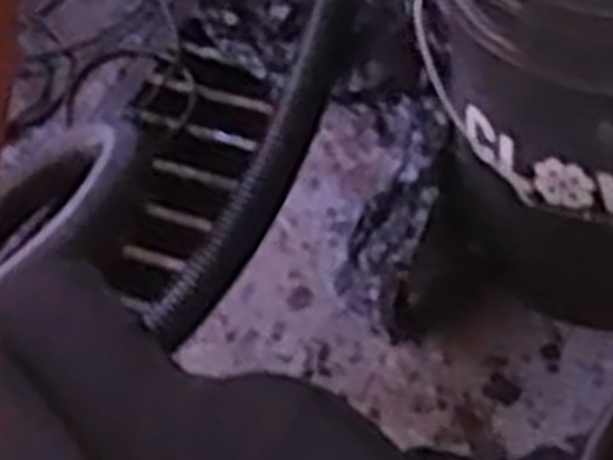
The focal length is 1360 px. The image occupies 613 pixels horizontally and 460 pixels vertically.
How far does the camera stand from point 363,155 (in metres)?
1.322

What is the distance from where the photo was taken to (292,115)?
139.2 cm

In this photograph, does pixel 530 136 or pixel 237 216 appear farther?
pixel 237 216

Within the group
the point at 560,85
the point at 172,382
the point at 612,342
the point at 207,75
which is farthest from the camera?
the point at 207,75

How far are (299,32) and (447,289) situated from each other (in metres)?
0.389

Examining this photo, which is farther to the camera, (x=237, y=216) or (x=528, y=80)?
(x=237, y=216)

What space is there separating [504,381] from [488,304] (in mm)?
70

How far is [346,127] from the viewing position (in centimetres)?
134.9

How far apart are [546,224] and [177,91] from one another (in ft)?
1.438

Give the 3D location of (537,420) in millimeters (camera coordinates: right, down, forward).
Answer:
(188, 156, 1120)

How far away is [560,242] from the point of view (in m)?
1.199

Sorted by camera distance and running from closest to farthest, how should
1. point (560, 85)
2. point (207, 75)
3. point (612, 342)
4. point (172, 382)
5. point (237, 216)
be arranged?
1. point (172, 382)
2. point (560, 85)
3. point (612, 342)
4. point (237, 216)
5. point (207, 75)

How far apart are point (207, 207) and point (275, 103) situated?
0.152 m

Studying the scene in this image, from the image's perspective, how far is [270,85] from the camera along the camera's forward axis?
1.421 meters

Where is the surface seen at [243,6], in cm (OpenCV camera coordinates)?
(-6.8, -24.6, 148.7)

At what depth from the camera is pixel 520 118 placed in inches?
39.52

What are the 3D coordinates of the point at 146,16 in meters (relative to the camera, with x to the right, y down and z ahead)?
(-0.178, -0.238, 1.512)

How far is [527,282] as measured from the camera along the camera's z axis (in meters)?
1.183

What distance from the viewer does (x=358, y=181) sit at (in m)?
1.285

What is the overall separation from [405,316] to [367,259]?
0.074 metres

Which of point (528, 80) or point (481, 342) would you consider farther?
point (481, 342)

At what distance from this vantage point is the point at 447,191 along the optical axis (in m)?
1.227

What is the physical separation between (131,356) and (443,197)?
0.760m
